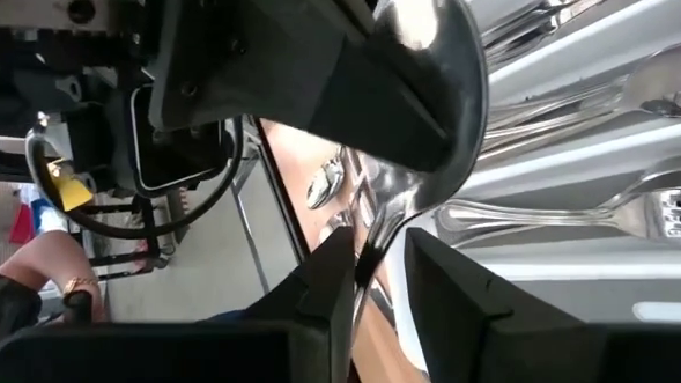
Q: After a left-right flip of the image, is the fork at (667,214) to the right or left of the spoon at (326,183)?
A: left
Q: From the viewpoint of someone facing the lens, which side is the spoon at (326,183) on when compared to the fork at (667,214), left or right?
A: right
Q: Suppose a lens blur is added that grows stronger with distance from the camera. Which of the fork at (667,214) or the spoon at (326,183) would be less blurred?
A: the fork
